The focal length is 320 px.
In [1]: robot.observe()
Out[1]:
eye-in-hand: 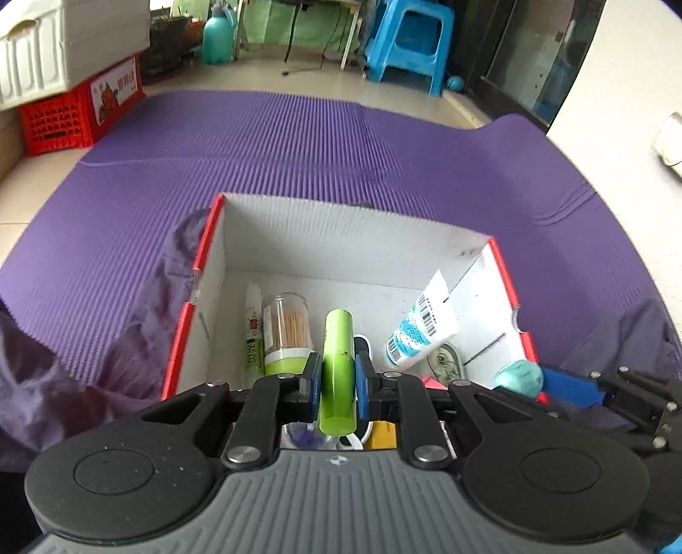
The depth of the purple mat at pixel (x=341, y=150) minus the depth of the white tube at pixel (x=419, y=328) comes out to 36.9 cm.
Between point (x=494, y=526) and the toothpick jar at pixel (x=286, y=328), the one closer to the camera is point (x=494, y=526).
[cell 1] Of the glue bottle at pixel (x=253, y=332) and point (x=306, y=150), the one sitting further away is point (x=306, y=150).
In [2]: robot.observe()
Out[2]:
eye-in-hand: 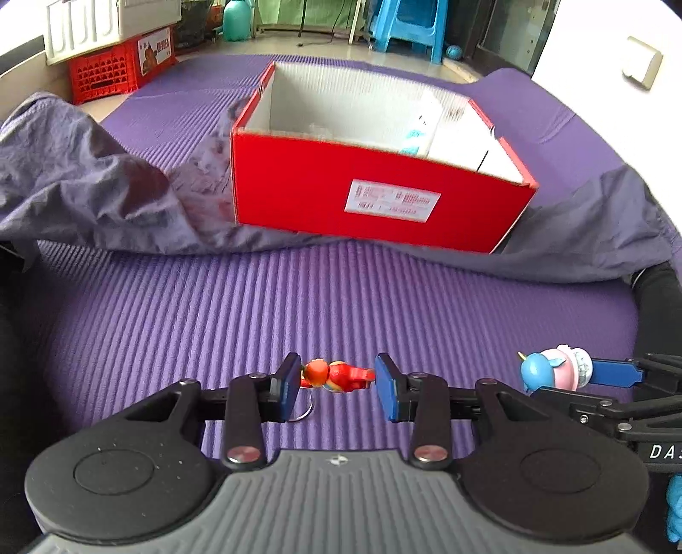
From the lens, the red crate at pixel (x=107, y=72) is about 54.3 cm away.
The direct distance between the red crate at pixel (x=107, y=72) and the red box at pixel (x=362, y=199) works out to 85.6 cm.
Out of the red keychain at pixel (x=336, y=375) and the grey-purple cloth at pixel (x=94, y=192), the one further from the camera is the grey-purple cloth.
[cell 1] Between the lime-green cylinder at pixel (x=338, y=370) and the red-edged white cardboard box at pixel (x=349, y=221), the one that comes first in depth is the lime-green cylinder.
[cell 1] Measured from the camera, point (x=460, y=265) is 35.4 cm away.
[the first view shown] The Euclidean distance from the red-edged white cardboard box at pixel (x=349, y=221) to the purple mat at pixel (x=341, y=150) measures 39.2 cm.
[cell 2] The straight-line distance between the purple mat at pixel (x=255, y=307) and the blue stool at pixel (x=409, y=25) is 153.3 cm.
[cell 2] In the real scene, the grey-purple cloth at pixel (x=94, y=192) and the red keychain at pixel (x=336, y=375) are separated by 26.7 cm, point to point.
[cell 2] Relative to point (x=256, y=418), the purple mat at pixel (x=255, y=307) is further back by 18.9 cm.
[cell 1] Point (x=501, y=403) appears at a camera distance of 7.8 cm.
